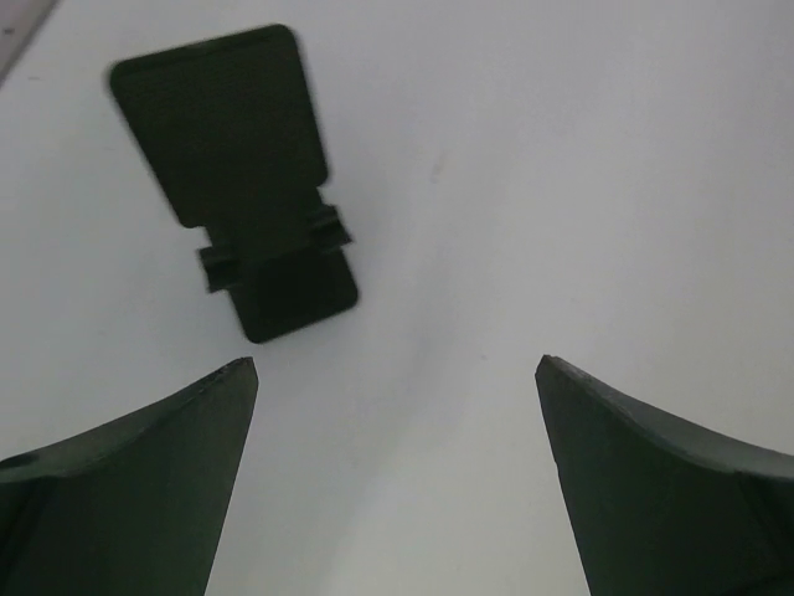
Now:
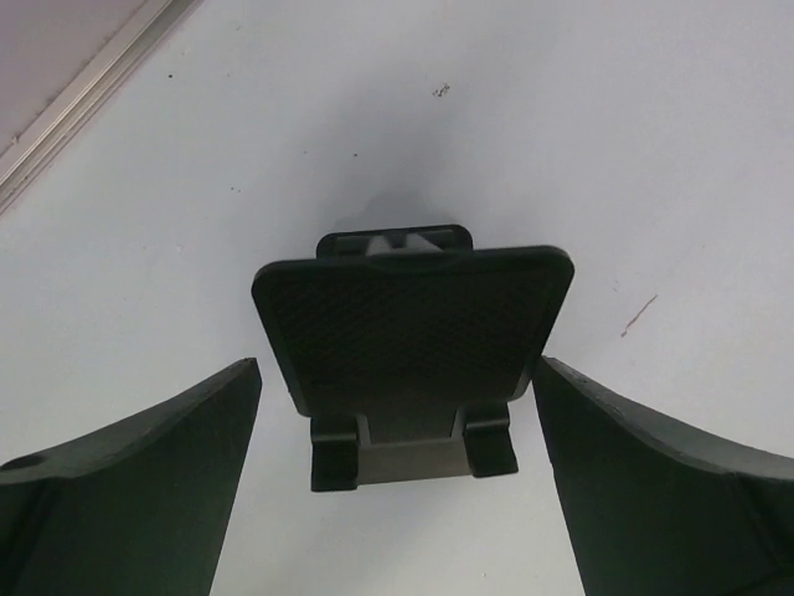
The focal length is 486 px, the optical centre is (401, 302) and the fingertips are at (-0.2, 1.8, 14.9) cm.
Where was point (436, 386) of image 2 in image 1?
[261, 173]
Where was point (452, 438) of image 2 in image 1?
[305, 244]
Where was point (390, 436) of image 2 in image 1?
[258, 245]
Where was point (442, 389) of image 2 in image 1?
[267, 176]
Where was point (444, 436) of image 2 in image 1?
[299, 241]
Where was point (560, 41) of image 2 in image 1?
out of view
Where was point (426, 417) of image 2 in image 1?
[275, 219]
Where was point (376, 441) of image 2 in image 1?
[250, 255]
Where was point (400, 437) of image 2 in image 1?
[266, 246]
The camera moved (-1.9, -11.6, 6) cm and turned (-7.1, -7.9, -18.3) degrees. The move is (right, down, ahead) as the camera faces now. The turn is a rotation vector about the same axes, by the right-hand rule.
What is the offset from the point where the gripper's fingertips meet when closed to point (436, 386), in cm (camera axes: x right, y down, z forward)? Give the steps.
Match in image 1: (261, 173)
Lens distortion: small
Corrected for the turn = (261, 173) rotated by (7.1, 7.9, 18.3) degrees = (383, 83)
Disparity in y = 83 - 386 = -303 px
Pixels from centre = 83 - 302 = -219 px
Depth = (focal length * move down - pixels from centre * move ahead) / disparity = (486 * (-11.6) - (-219) * 6) / (-303) = (-5637.6 - (-1314)) / (-303) = -4323.6 / (-303) = 14.3 cm
Right of the camera = (x - centre x) * depth / focal length = (436 - 401) * 14.3 / 486 = 1.0 cm
Down from the camera = (y - centre y) * depth / focal length = (386 - 302) * 14.3 / 486 = 2.5 cm
From the fingertips = (right, down, depth) - fingertips = (1.0, 2.5, 14.3) - (-0.2, 1.8, 14.9) = (1.2, 0.7, -0.6) cm
Is that point where the fingertips would close? yes
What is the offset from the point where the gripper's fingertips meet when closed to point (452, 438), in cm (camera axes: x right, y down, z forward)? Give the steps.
Match in image 1: (305, 244)
Lens distortion: small
Corrected for the turn = (305, 244) rotated by (7.1, 7.9, 18.3) degrees = (403, 167)
Disparity in y = 167 - 438 = -271 px
Pixels from centre = 167 - 302 = -135 px
Depth = (focal length * move down - pixels from centre * move ahead) / disparity = (486 * (-11.6) - (-135) * 6) / (-271) = (-5637.6 - (-810)) / (-271) = -4827.6 / (-271) = 17.8 cm
Right of the camera = (x - centre x) * depth / focal length = (452 - 401) * 17.8 / 486 = 1.9 cm
Down from the camera = (y - centre y) * depth / focal length = (438 - 302) * 17.8 / 486 = 5.0 cm
From the fingertips = (right, down, depth) - fingertips = (1.9, 5.0, 17.8) - (-0.2, 1.8, 14.9) = (2.1, 3.2, 2.9) cm
Is that point where the fingertips would close? no
